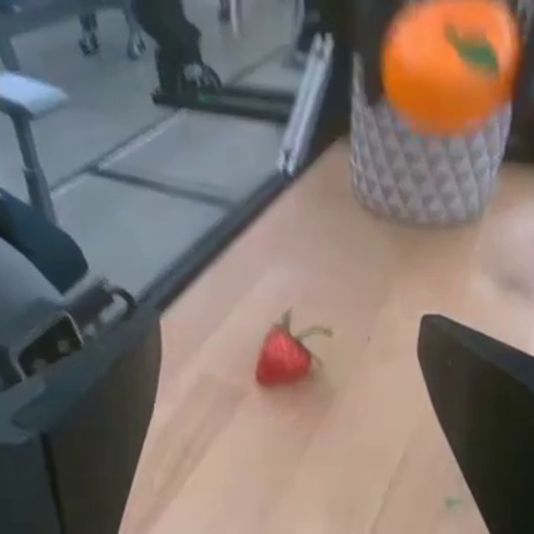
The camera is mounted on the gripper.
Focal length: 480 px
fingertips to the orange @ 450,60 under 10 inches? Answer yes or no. Yes
